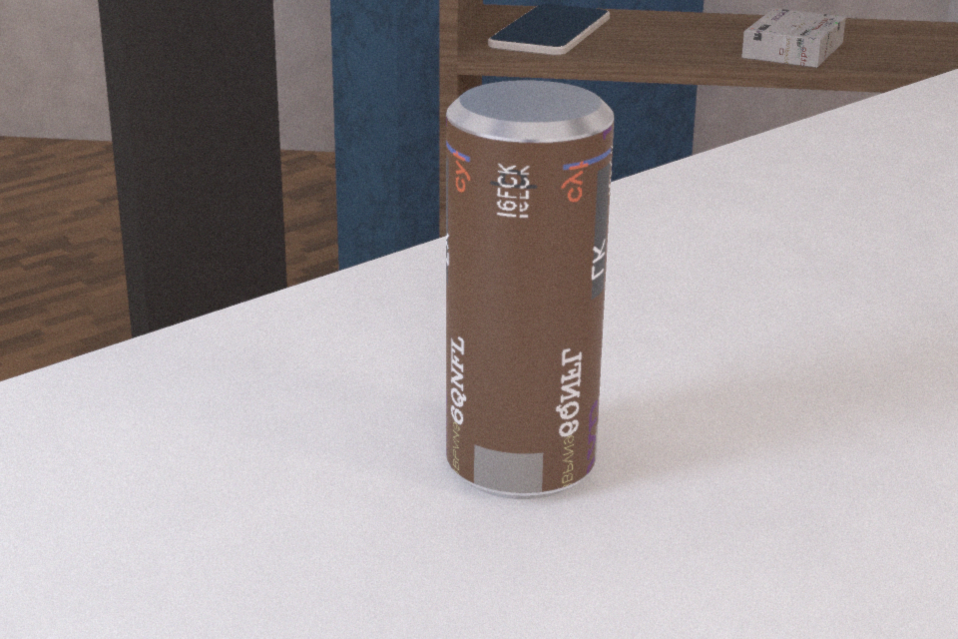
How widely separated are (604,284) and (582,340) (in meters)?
0.02

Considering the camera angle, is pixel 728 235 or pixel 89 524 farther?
pixel 728 235

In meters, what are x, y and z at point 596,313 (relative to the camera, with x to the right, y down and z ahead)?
(0.038, -0.002, 0.483)

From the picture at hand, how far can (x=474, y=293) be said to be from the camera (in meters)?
0.47

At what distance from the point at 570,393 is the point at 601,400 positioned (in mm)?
83

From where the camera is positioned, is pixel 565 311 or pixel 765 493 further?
pixel 765 493

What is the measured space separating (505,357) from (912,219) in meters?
0.35

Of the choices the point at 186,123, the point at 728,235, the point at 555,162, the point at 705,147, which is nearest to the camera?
the point at 555,162

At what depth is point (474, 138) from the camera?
450 mm

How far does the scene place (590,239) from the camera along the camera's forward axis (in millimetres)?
467

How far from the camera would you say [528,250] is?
45.9 centimetres

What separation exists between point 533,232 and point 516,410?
0.208 feet

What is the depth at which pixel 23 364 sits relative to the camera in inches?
84.21

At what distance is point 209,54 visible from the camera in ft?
6.07

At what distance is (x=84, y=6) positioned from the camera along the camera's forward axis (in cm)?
293.4

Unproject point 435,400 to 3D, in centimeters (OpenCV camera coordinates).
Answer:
(-1.7, 3.1, 56.6)

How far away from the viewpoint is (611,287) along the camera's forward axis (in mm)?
664
